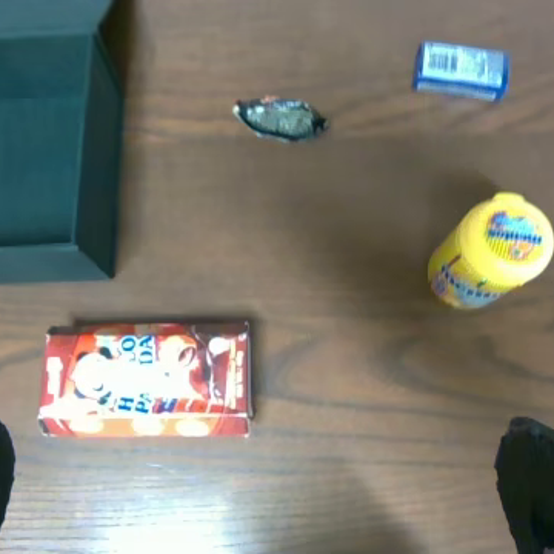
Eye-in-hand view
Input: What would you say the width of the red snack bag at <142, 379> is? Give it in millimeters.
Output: 76mm
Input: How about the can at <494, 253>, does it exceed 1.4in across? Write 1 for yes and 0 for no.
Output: 1
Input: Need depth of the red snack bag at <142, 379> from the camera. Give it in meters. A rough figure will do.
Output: 0.34m
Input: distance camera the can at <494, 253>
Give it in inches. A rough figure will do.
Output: 12in
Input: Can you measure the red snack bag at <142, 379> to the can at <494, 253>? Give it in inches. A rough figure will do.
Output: 9in
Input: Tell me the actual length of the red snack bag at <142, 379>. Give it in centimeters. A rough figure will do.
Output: 14cm
